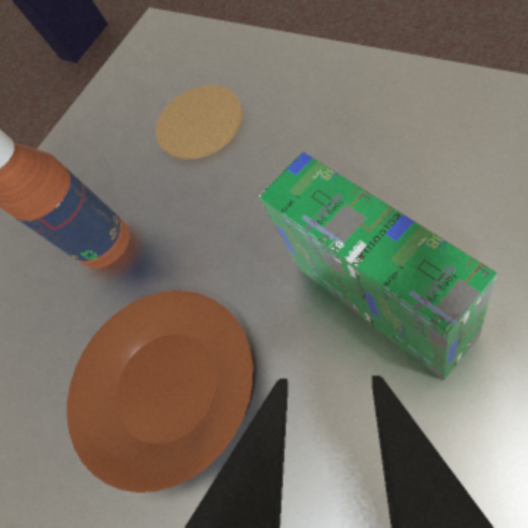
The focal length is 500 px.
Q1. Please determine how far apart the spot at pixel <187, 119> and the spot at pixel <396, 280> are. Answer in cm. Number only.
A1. 31.6

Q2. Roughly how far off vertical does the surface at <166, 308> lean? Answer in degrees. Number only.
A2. 71

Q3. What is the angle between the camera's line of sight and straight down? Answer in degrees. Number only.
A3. 32

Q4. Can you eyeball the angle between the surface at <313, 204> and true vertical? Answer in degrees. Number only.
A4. 90

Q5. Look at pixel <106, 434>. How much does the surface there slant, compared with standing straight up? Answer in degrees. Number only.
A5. 66

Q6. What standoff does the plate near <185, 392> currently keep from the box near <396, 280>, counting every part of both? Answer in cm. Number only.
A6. 6.1

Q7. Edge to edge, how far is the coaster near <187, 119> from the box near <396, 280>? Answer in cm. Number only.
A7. 14.4

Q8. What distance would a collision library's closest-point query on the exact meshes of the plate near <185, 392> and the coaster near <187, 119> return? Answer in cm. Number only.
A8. 14.0

